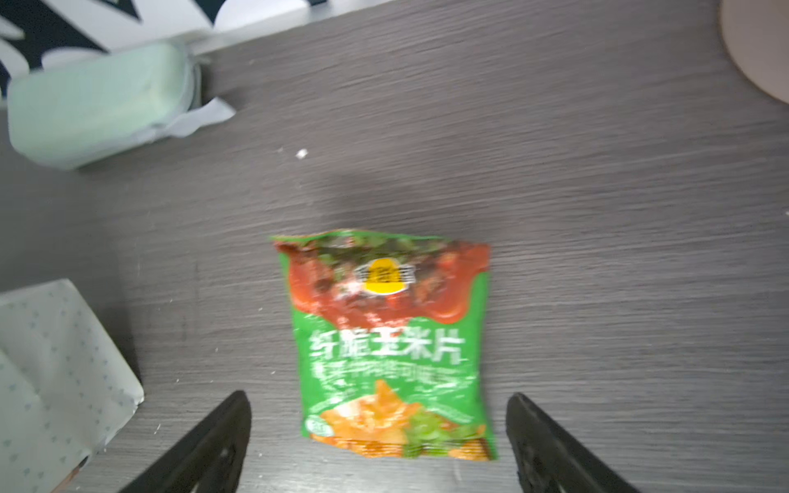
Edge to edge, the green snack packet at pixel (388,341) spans 11 cm.
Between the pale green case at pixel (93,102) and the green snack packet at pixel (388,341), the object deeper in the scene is the pale green case.
